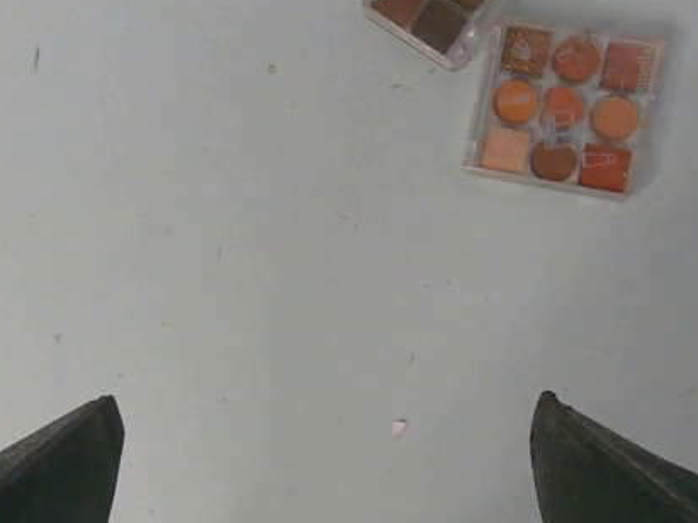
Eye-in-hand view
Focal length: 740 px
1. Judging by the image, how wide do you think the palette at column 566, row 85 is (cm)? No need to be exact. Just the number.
7
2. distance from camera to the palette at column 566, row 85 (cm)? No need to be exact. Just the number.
31
